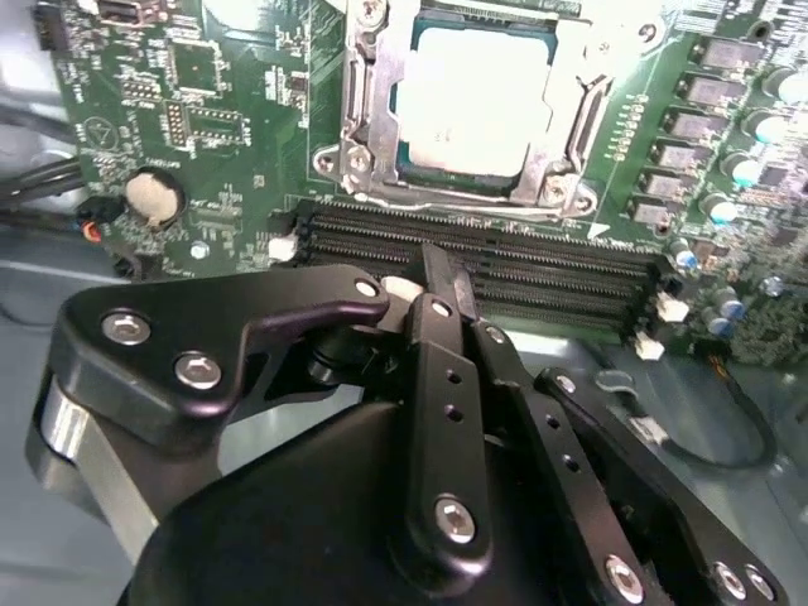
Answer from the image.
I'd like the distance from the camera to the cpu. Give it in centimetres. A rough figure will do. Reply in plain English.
16 centimetres or so.

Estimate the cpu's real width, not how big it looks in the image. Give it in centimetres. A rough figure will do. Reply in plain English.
Something like 5 centimetres.

